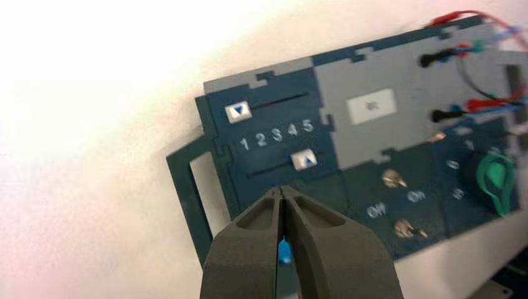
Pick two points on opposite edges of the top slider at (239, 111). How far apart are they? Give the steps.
Real size ≈ 2.0 cm
Opposite edges: (227, 115), (249, 108)
Size in pixels = √((249 - 227)² + (115 - 108)²) = 23 px
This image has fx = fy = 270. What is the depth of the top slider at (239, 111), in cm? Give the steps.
Depth = focal length · real size / size in pixels = 270 · 2.0 / 23 = 23.5 cm
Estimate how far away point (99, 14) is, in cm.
28.7
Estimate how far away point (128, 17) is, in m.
0.293
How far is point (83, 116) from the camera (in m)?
0.289
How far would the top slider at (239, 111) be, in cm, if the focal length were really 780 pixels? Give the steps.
Depth = focal length · real size / size in pixels = 780 · 2.0 / 23 = 67.8 cm
